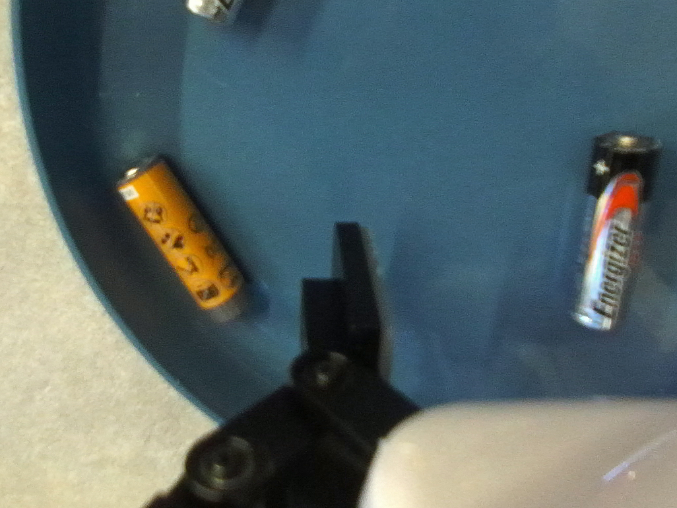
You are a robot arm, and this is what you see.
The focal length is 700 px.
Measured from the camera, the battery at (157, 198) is 17.7cm away.
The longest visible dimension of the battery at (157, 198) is 4.9cm.
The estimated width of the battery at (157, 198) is 1.4cm.
